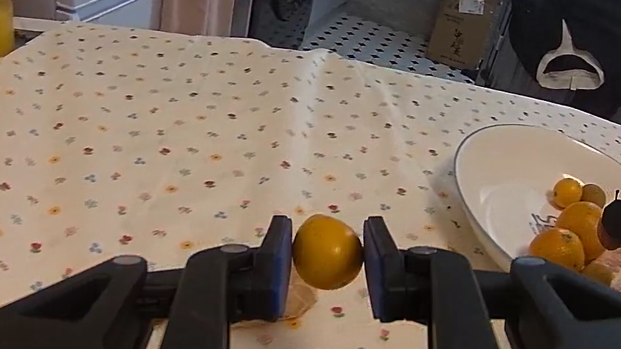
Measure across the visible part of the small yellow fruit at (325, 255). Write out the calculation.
Physical size ≈ 2.1 cm
Edges: (310, 286), (342, 222)
Apparent size = √((342 - 310)² + (286 - 222)²) = 72 px
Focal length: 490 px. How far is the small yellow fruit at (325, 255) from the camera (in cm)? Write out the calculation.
Depth = focal length · physical size / apparent size = 490 · 2.1 / 72 = 14.3 cm
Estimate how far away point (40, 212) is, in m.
0.26
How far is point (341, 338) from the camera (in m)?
0.24
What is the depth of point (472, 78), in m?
2.45
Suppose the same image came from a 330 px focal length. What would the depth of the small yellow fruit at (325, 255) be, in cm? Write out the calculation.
Depth = focal length · physical size / apparent size = 330 · 2.1 / 72 = 9.6 cm
